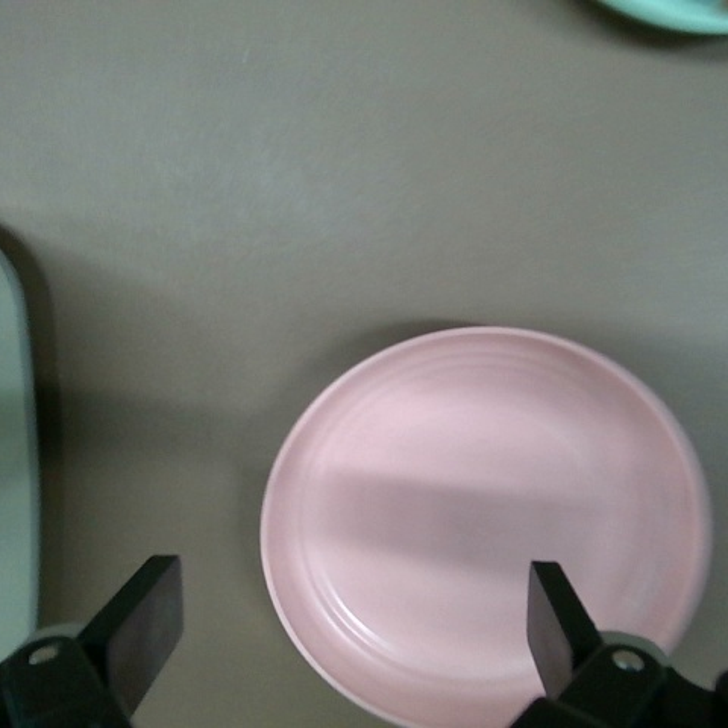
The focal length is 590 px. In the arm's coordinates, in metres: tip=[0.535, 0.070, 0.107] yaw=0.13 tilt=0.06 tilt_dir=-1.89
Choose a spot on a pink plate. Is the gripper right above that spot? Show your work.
Pink plate: pixel (473, 454)
Going straight down, the gripper lands at: (377, 469)
Offset right in the image ≈ 0.045 m
Offset up in the image ≈ 0.006 m
Image right, in the arm's axes = (cos(yaw), sin(yaw)) = (cos(0.13), sin(0.13)) = (0.992, 0.130)
Image up, in the arm's axes = (-sin(yaw), cos(yaw)) = (-0.130, 0.992)
Move = offset right · image right + offset up · image up = 0.045 · (0.992, 0.130) + 0.006 · (-0.130, 0.992) = (0.044, 0.012) m
Target = tip + move = (0.535, 0.070) + (0.044, 0.012) = (0.579, 0.082) m
Distance to move = √(0.044² + 0.012²) = 0.046 m
Lined up (within 0.02 m)? 0.046 ≥ 0.02, so no
